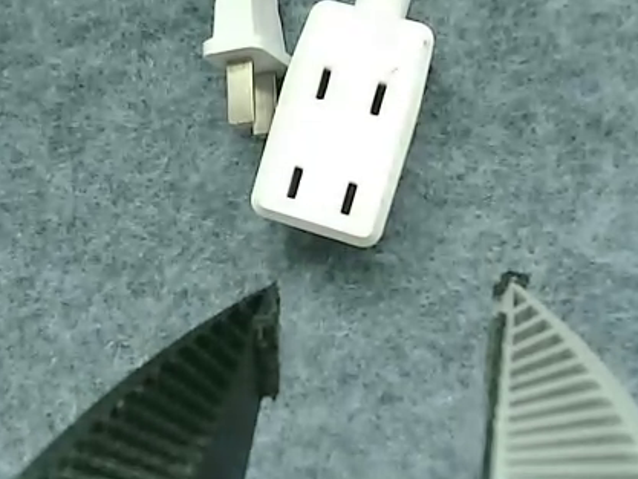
Pick the nearer of the spot at pixel (66, 387) and the white outlet block seen at (345, 120). the white outlet block seen at (345, 120)
How far away from the viewer does the white two-prong plastic plug seen at (242, 28) sit? No need to be exact. 145 mm
What's the depth of the spot at pixel (49, 45) in this frame? No need to be exact. 173 mm
